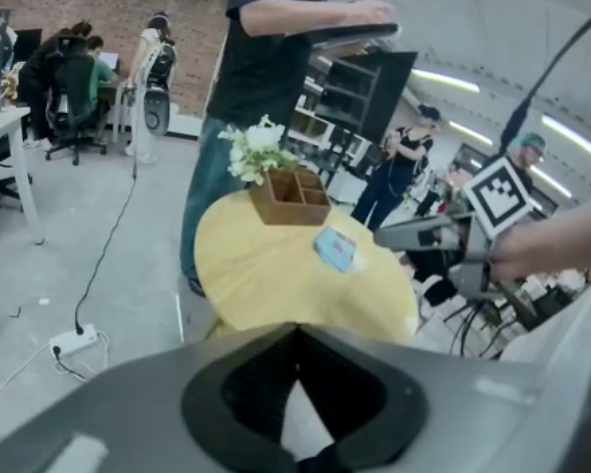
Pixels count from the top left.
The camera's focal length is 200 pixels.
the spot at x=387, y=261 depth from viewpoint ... 23.9 inches
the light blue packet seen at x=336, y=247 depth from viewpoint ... 20.3 inches
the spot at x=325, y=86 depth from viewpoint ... 75.9 inches
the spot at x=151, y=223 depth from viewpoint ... 49.2 inches
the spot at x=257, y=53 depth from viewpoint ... 18.5 inches
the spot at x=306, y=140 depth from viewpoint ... 128.4 inches
